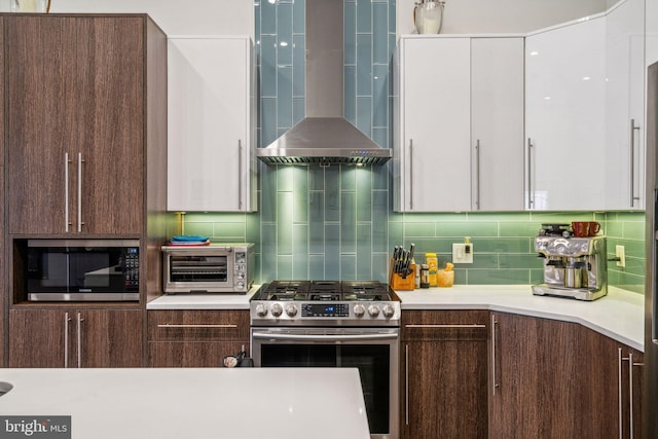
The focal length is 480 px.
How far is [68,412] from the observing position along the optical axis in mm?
980

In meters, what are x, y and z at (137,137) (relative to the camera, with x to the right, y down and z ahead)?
(-1.01, -0.43, 2.51)

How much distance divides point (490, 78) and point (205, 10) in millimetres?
1911

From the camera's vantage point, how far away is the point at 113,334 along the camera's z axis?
8.18 ft

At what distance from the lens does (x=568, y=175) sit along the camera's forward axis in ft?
8.83

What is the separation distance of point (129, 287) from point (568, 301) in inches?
93.8

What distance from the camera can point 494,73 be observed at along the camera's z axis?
280cm

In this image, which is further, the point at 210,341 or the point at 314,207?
the point at 314,207

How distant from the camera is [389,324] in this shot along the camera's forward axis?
2508 mm

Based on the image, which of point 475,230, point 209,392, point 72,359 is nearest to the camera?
point 209,392

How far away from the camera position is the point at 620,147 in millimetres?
2412

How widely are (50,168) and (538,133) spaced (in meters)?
2.70

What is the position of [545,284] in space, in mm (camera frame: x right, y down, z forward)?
(1280, 383, 2811)

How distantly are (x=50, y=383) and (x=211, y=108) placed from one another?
6.47 feet

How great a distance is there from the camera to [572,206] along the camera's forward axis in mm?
2701

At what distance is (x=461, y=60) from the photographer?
2.80m

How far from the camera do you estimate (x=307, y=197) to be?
3176mm

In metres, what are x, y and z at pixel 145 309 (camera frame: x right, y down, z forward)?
(-0.97, 0.48, 2.51)

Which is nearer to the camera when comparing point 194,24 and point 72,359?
point 72,359

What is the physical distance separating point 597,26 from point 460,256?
5.03 ft

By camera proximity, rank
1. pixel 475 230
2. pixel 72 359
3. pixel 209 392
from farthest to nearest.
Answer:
pixel 475 230 → pixel 72 359 → pixel 209 392

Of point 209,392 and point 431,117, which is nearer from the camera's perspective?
point 209,392

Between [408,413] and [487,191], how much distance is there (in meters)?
1.33
